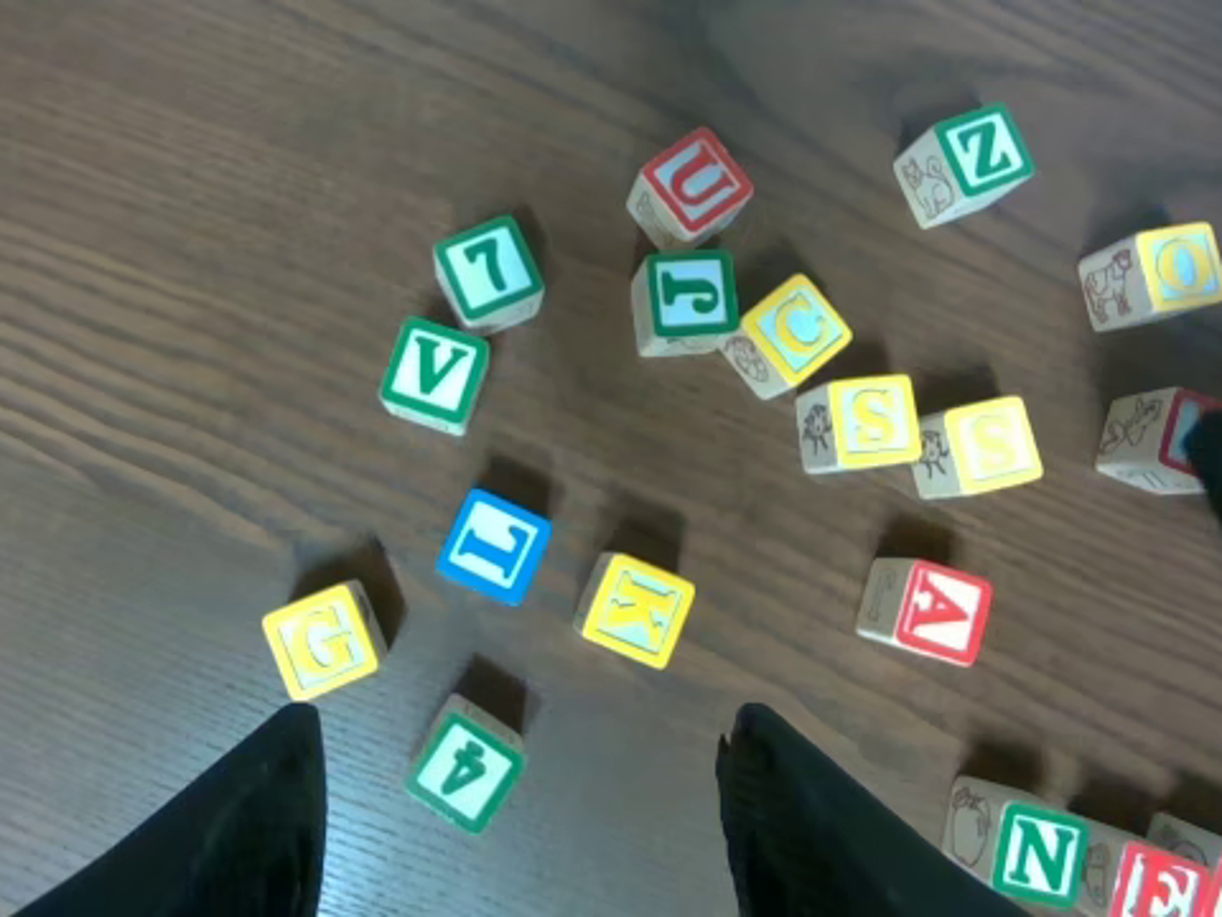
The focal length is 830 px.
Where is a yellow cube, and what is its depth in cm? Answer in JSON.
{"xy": [322, 632], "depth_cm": 26.6}
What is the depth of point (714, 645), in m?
0.302
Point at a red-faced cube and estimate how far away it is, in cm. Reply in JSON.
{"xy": [927, 602], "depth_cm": 27.7}
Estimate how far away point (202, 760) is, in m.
0.289
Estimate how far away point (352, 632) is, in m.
0.267
